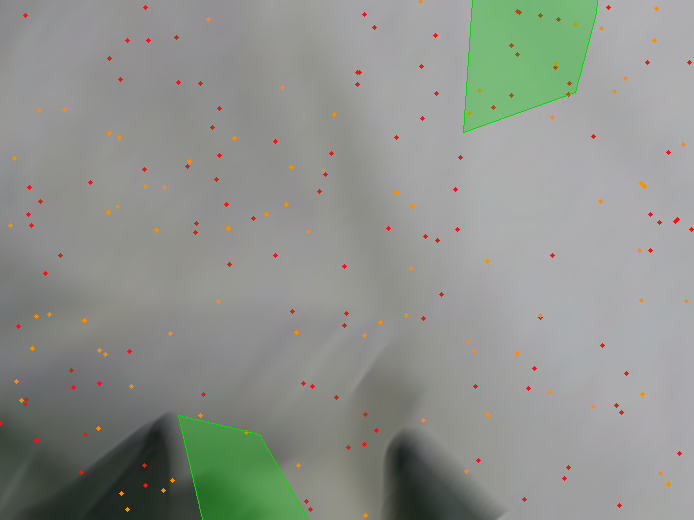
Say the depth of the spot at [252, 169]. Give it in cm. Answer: About 20.9 centimetres
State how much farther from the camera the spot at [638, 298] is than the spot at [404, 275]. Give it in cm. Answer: About 4.0 centimetres
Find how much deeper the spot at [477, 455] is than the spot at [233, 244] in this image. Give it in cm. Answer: About 4.2 centimetres
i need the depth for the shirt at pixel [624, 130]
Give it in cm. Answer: About 26.0 centimetres
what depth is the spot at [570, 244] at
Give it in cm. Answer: About 25.6 centimetres
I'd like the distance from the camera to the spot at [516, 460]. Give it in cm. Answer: About 25.7 centimetres
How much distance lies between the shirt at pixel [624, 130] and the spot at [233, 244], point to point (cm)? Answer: About 11.9 centimetres
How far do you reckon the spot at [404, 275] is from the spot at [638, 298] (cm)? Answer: About 8.2 centimetres
